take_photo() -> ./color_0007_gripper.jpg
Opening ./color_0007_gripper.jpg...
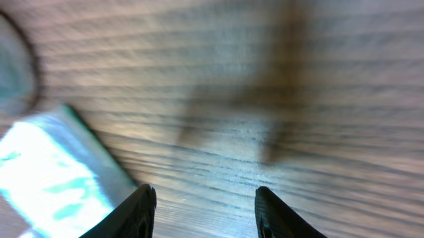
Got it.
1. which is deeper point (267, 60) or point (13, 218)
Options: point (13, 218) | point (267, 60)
point (13, 218)
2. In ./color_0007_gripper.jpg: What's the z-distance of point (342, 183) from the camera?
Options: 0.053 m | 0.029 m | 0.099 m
0.099 m
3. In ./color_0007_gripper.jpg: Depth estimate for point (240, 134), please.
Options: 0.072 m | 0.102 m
0.102 m
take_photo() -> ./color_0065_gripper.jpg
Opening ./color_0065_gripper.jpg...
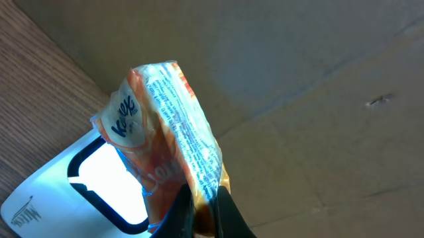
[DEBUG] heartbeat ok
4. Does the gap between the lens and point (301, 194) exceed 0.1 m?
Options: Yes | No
Yes
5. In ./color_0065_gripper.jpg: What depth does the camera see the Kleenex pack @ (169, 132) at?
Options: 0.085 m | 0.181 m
0.085 m
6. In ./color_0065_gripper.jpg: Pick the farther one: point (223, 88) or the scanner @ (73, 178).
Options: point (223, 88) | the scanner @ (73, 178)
point (223, 88)
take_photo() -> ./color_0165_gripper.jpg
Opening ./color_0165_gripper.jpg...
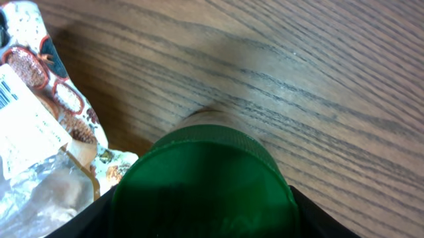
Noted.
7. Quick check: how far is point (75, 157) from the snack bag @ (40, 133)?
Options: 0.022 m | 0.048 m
0.022 m
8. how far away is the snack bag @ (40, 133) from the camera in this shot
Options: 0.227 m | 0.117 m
0.117 m
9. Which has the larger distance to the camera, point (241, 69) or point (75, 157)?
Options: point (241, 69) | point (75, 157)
point (241, 69)
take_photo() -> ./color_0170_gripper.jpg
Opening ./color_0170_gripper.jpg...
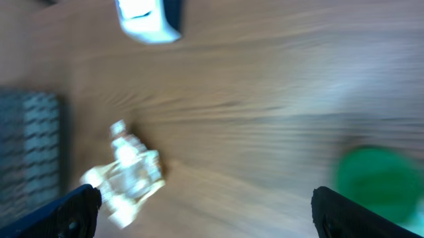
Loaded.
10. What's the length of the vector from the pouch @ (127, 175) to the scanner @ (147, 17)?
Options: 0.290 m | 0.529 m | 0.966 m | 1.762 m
0.290 m
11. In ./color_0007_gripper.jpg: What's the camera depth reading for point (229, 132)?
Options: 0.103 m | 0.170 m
0.103 m
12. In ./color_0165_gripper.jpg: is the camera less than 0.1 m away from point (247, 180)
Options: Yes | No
Yes
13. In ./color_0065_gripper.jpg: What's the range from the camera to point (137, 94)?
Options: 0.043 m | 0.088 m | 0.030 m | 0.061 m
0.088 m
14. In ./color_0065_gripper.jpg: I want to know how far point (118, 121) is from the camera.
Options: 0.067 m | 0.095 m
0.095 m
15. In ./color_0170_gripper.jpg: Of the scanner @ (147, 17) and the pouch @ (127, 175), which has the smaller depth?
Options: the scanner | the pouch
the scanner
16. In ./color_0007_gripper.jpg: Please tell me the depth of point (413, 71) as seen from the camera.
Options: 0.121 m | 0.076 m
0.076 m
